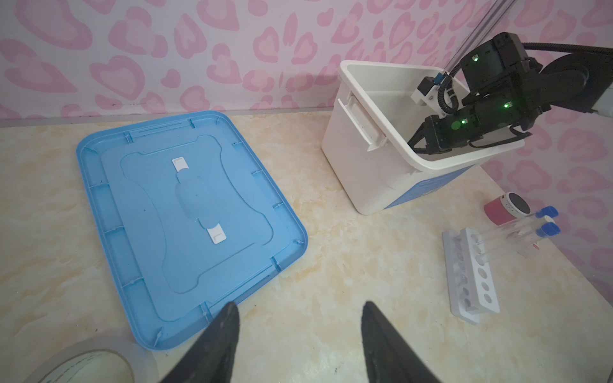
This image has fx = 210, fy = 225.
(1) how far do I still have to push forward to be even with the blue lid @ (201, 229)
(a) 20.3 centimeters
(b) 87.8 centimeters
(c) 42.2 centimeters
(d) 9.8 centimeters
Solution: (a)
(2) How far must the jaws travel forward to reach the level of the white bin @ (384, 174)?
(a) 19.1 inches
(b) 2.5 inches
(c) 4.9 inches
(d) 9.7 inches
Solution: (d)
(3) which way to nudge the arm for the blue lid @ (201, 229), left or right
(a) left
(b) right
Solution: (a)
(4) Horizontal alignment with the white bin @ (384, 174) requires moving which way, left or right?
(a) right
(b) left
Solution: (a)
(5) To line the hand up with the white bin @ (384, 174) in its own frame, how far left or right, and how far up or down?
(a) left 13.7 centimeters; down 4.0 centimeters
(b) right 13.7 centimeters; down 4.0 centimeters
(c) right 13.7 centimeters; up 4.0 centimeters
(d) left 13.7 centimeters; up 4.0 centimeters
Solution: (b)
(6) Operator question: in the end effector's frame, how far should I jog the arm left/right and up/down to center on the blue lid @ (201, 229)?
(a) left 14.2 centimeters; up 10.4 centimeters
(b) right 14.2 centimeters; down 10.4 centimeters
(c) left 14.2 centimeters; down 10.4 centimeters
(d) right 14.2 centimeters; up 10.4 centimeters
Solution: (c)
